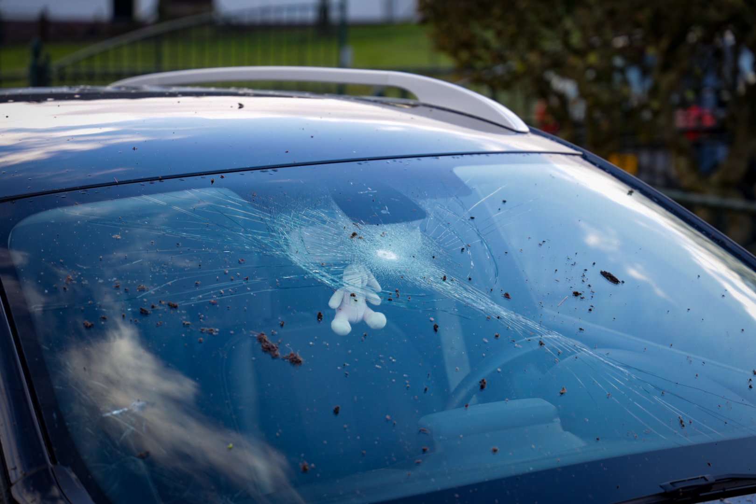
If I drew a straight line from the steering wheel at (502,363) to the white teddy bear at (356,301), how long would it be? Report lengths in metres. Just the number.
0.34

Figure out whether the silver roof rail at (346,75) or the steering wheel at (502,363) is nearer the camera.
steering wheel

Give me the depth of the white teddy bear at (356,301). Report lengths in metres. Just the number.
2.54

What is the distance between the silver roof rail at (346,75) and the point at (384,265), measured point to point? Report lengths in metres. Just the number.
0.97

